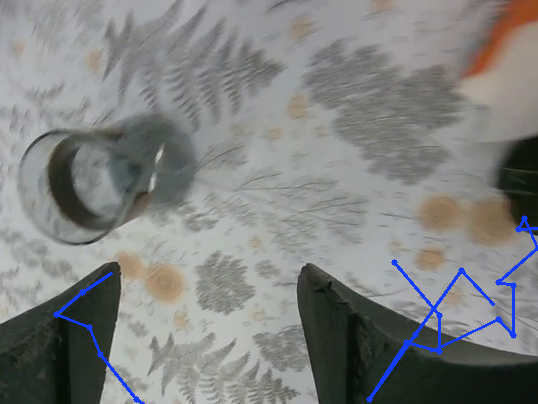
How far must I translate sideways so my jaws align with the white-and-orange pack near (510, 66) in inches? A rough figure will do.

8 right

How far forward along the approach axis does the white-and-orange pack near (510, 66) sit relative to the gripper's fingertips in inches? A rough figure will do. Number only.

7

